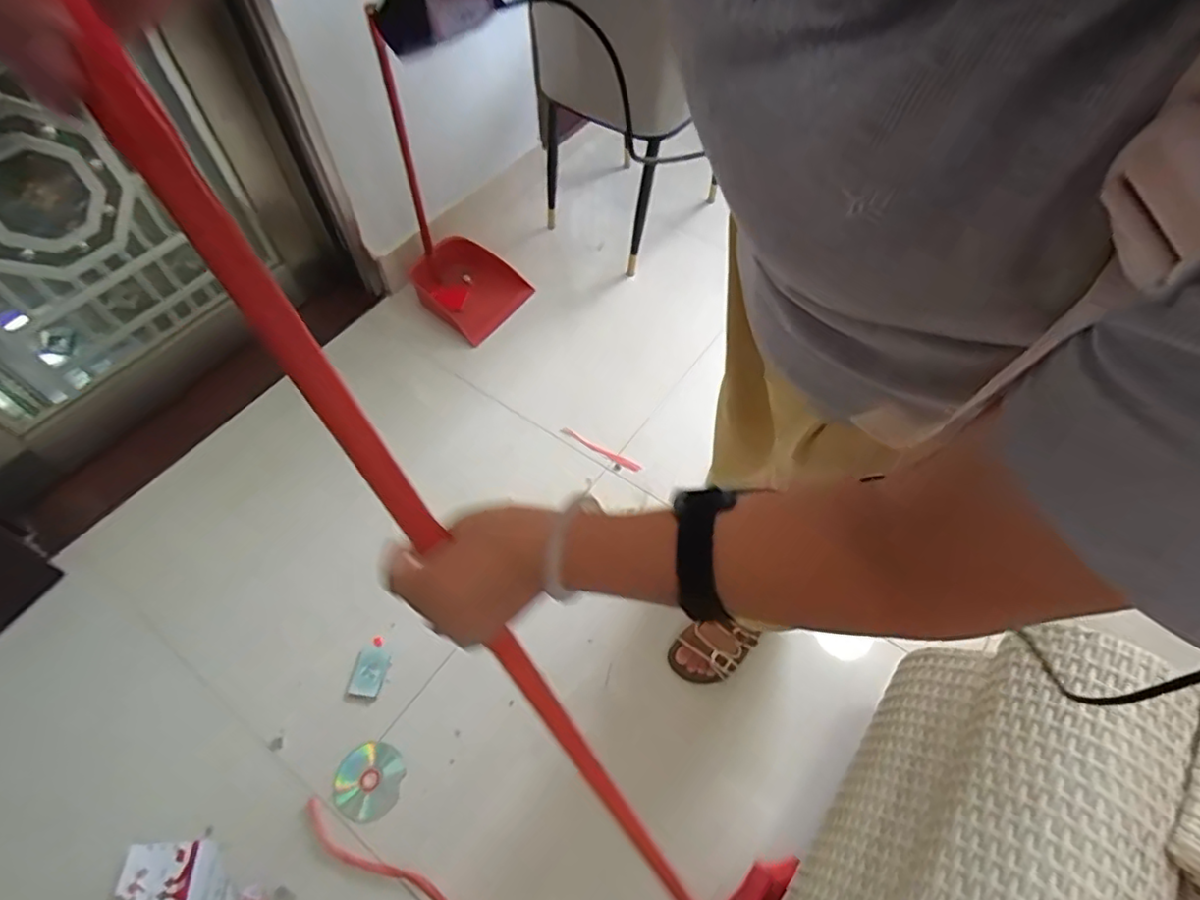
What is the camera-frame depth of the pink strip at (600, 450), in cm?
144.1
